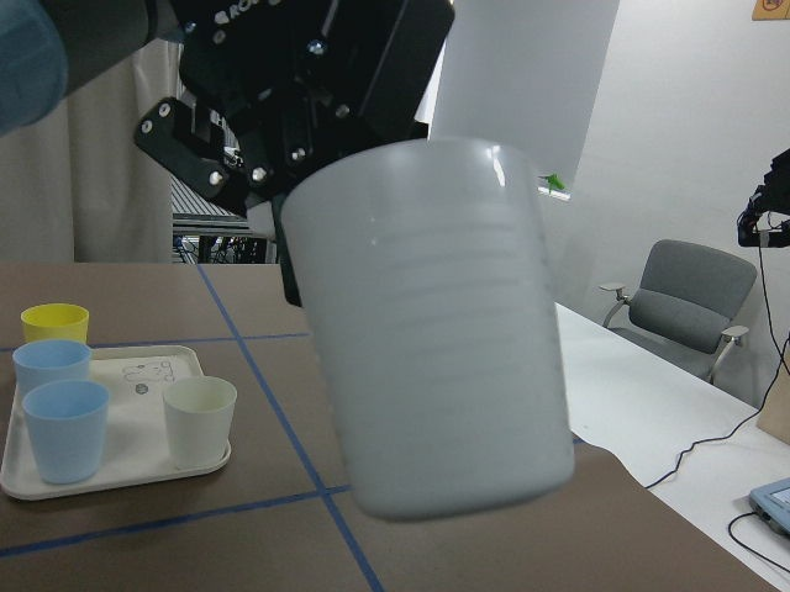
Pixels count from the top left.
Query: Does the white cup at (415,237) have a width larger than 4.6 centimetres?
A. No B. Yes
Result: B.
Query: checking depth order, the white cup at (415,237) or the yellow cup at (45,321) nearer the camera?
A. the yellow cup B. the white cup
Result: B.
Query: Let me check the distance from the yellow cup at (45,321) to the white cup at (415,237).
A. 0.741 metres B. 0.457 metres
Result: A.
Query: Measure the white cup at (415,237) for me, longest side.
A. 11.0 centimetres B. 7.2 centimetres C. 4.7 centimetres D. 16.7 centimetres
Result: A.
